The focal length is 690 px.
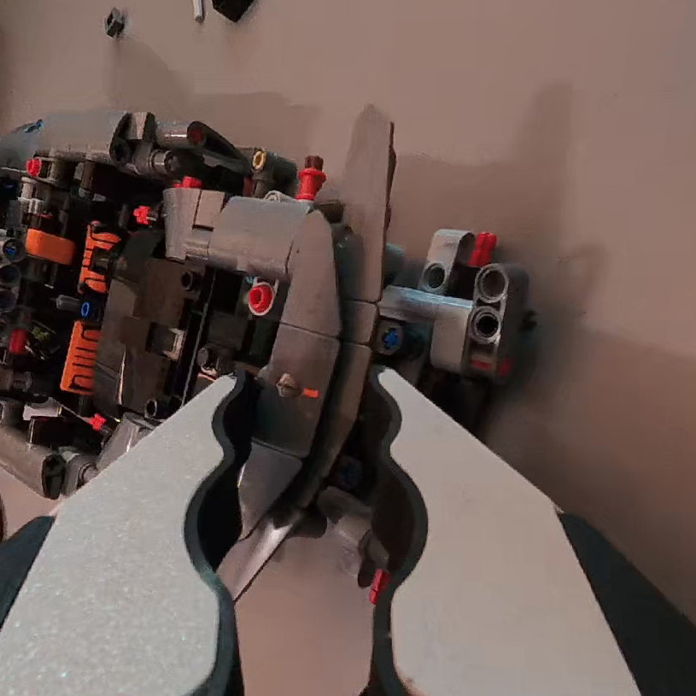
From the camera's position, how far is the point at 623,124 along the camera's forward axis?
0.148 meters

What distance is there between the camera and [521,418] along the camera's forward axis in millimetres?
149

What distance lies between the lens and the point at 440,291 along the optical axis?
0.154 metres

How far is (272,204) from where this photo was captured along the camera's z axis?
0.491 feet

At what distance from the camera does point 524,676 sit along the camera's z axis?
0.224 ft

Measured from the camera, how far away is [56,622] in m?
0.072

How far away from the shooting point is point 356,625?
0.167m

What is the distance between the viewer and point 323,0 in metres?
0.222
